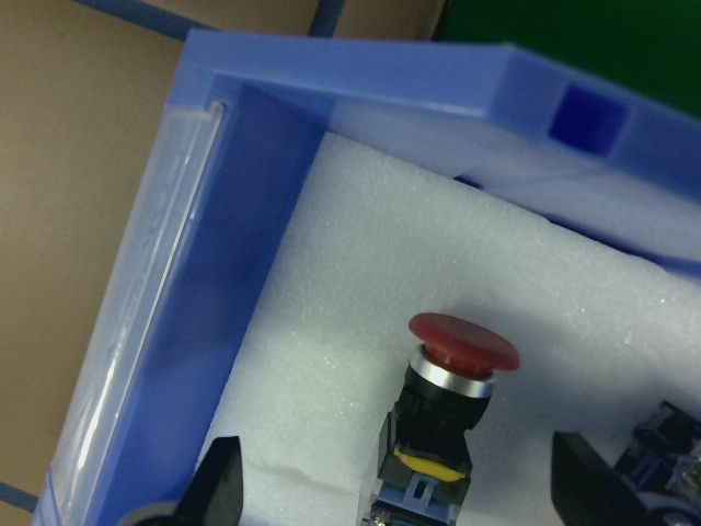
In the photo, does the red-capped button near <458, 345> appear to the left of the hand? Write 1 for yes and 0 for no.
0
